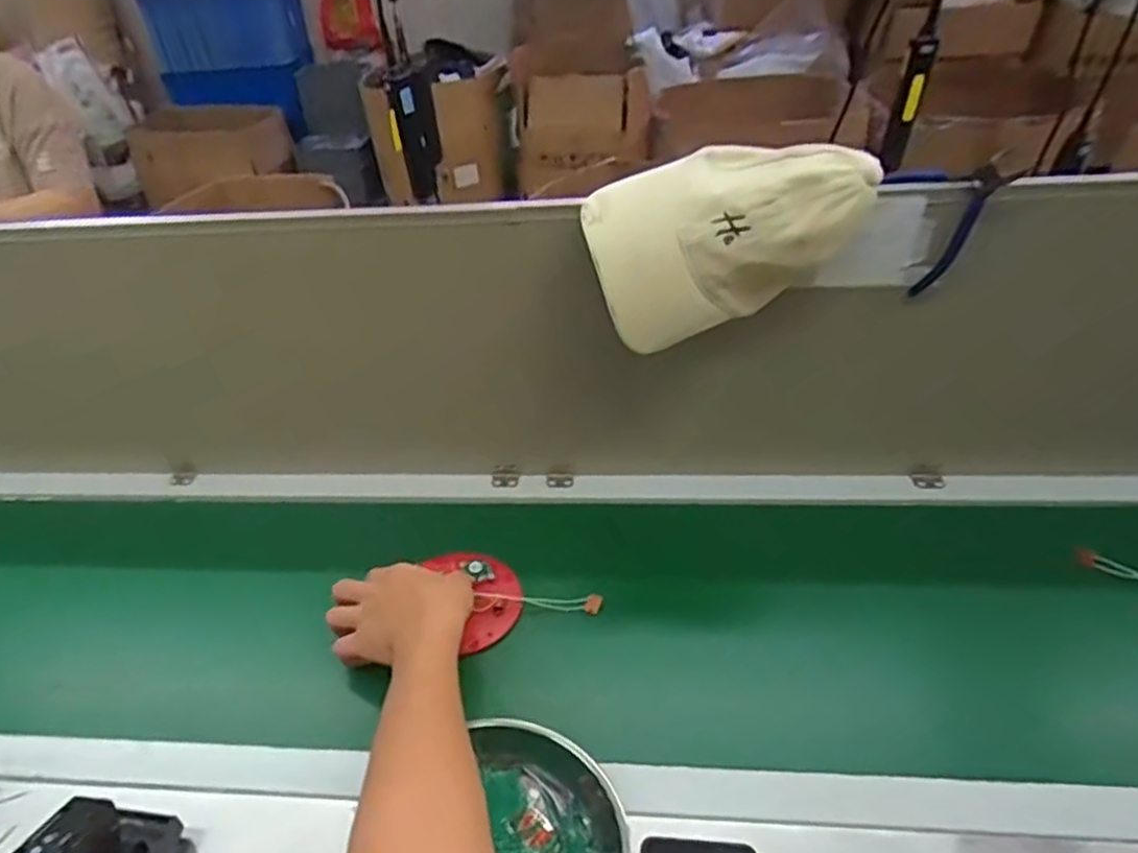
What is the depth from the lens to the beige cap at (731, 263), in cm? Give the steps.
Opposite edges: (600, 282), (882, 168)
True size across the line of sight ≈ 26.3 cm
Size in pixels = √((882 − 600)² + (282 − 168)²) = 304 px
Focal length ≈ 730 px
Depth = focal length × true size / size in pixels = 730 × 26.3 / 304 = 63.2 cm
